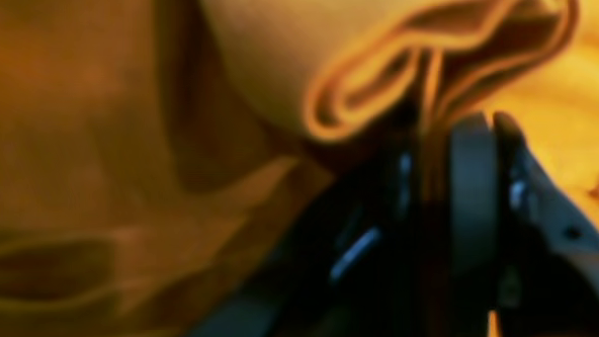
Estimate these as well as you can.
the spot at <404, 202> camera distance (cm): 9
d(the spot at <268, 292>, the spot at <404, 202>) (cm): 3
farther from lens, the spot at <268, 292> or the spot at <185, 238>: spot at <185, 238>
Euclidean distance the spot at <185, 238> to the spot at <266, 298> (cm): 7
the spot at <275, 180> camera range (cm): 14
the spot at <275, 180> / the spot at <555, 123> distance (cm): 9
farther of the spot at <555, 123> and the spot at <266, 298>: spot at <555, 123>
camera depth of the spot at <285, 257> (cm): 8
